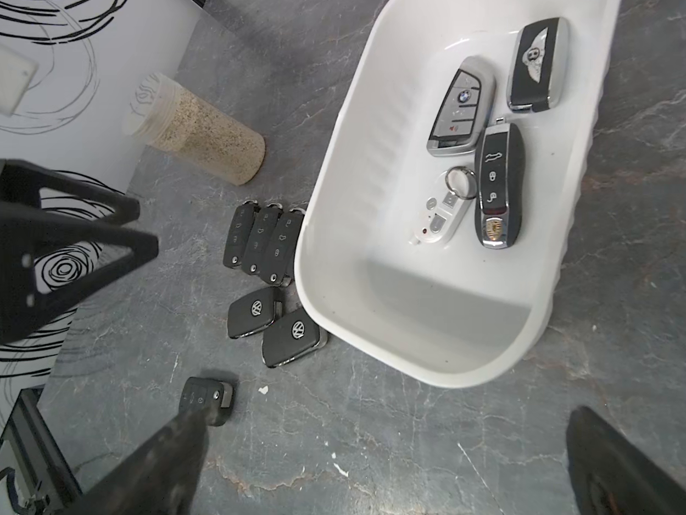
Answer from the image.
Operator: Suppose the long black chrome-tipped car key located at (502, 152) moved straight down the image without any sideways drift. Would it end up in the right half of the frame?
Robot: Yes.
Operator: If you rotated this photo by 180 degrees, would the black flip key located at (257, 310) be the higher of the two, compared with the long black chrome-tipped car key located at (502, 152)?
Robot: Yes.
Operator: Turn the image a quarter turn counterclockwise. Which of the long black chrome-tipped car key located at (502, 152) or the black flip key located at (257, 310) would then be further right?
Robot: The black flip key.
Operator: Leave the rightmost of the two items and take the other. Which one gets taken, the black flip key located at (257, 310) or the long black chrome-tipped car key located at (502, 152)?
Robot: The black flip key.
